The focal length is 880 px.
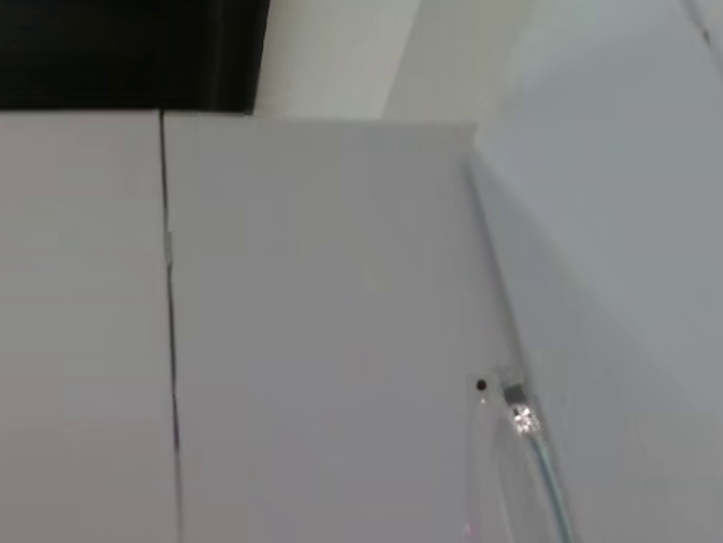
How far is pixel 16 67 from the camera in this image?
8.824 feet

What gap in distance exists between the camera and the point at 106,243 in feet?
2.80

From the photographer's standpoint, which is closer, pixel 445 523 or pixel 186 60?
pixel 445 523

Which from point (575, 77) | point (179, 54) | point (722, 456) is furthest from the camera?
point (179, 54)

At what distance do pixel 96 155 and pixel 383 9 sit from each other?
701 mm

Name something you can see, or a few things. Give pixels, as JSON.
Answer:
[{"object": "curved clear temple", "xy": [543, 511]}]

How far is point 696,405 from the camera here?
62.3 cm

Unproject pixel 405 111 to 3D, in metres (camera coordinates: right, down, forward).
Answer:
(0.068, -0.249, 1.372)

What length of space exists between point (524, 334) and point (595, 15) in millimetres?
309

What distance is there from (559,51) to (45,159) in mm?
507

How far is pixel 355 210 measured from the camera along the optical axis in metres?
0.93

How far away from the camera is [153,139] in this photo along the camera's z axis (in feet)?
3.01

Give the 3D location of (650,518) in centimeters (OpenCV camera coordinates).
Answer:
(22.2, 19.0, 68.3)

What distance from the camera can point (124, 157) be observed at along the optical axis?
90.0 cm

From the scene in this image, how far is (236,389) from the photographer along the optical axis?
81.3 centimetres

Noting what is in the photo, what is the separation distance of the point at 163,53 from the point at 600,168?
2.14 m

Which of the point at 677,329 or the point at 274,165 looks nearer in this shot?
the point at 677,329

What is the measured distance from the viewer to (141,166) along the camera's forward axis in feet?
2.95
